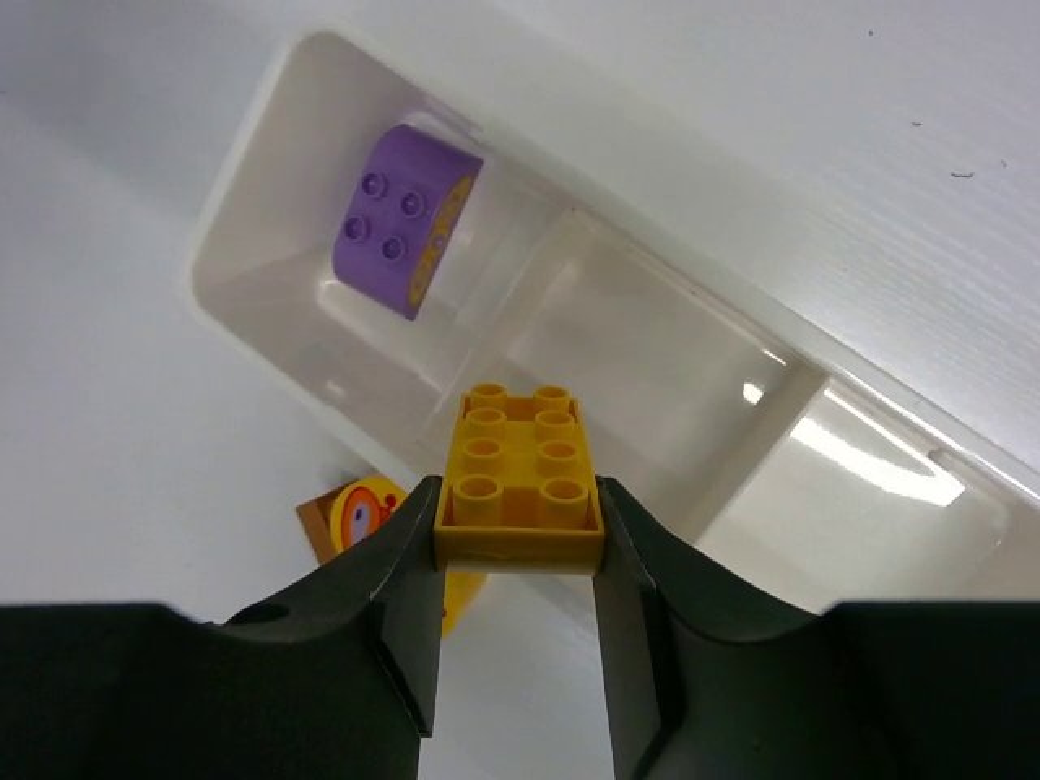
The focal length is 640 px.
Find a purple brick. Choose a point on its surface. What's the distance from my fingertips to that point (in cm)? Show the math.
Where the fingertips would meet: at (519, 491), depth ≈ 14.9 cm
Purple brick: at (416, 179), depth ≈ 21.4 cm
Ahead = object depth − fingertip depth = 21.4 − 14.9 = 6.5 cm
Right of the fingertips ≈ -3.6 cm
Down from the fingertips ≈ -9.5 cm
Straight-line distance = √(ahead² + right² + down²) = √(6.5² + (-3.6)² + (-9.5)²) = 12.1 cm
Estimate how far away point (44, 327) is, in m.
0.291
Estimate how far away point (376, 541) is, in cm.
10.1
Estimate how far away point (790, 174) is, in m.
0.202
